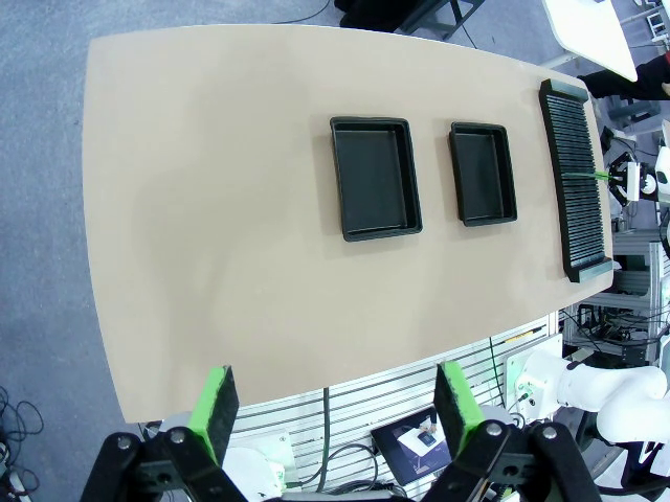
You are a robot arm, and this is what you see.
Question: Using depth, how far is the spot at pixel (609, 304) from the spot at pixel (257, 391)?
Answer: 1939mm.

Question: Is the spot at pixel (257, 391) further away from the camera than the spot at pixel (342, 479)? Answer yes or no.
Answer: No.

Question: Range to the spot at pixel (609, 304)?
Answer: 1642mm.

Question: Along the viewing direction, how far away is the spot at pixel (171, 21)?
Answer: 1224mm.

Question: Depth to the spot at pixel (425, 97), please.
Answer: 634mm.

